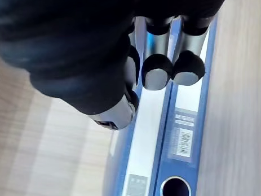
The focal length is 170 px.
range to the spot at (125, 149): 16.0 cm
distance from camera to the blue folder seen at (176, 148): 16.1 cm
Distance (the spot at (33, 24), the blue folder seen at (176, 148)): 15.1 cm
